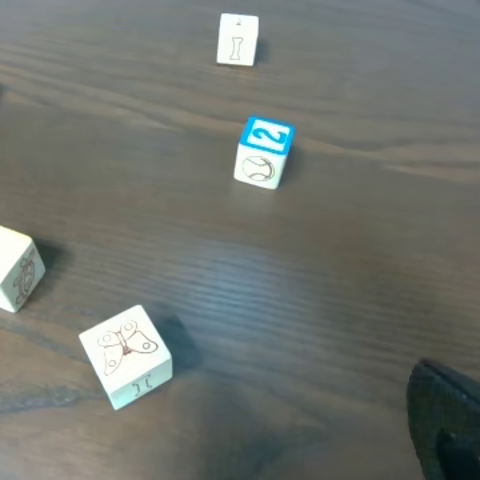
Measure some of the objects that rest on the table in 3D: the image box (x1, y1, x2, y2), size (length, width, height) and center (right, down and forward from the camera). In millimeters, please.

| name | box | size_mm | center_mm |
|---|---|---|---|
| small white cube | [79, 305, 172, 409] | [31, 30, 29] | [-49, 55, 190] |
| small white cube | [235, 117, 295, 189] | [29, 25, 35] | [14, -52, 273] |

